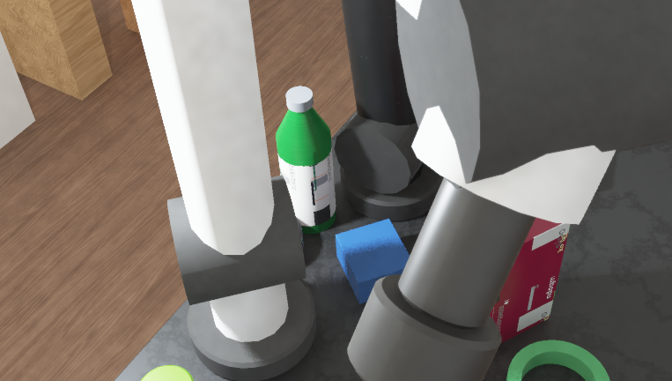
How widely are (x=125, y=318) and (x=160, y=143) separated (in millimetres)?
621

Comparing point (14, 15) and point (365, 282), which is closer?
point (365, 282)

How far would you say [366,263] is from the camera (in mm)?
996

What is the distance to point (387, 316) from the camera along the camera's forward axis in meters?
0.398

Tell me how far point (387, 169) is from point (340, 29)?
191.0cm

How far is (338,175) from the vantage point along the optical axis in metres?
1.153

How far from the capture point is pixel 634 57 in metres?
0.329

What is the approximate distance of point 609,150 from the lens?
363mm

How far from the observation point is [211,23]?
0.602 meters

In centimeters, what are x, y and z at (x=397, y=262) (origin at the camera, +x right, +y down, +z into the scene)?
(7.1, 8.2, 99.5)

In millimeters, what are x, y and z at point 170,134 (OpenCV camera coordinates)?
(-136, -46, 709)

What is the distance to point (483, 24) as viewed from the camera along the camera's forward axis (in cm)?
31.8

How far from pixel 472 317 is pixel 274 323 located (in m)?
0.557

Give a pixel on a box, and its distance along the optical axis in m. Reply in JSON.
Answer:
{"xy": [370, 256], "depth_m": 1.003}

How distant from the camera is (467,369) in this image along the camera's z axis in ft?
1.297

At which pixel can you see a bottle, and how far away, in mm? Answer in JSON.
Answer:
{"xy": [307, 161], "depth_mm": 993}

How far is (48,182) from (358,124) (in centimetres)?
165.7

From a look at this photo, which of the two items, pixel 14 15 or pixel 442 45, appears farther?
pixel 14 15

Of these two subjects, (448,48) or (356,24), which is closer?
(448,48)
